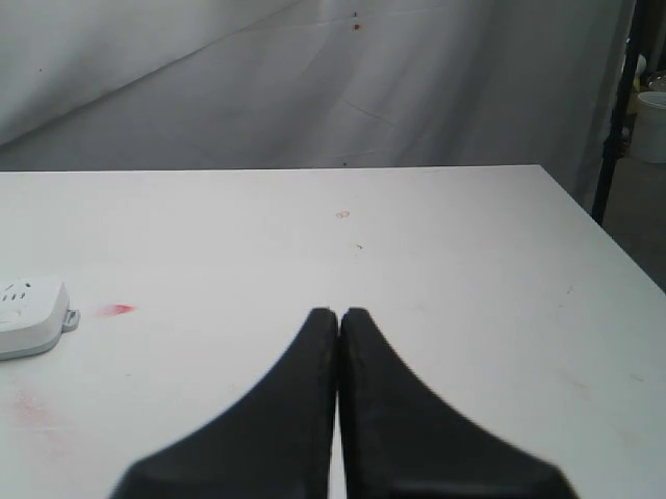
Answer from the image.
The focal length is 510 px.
The point at (183, 192) and the point at (336, 59): which of them is farther from the lens? Answer in a sentence.

Between the point at (183, 192) and the point at (336, 59), the more distant from the lens is the point at (336, 59).

Find the real distance, not the image one, between the point at (336, 59) and the point at (357, 220). Answer in a sentence.

Taking depth into account, the point at (336, 59) and the point at (357, 220) are 440 mm apart.

What's the distance from my viewpoint to the point at (434, 451)? Answer in a sentence.

The estimated depth of the point at (434, 451) from the camera is 61 mm.

distance camera the point at (394, 151)
Answer in a sentence.

Looking through the camera, the point at (394, 151) is about 1011 mm away.

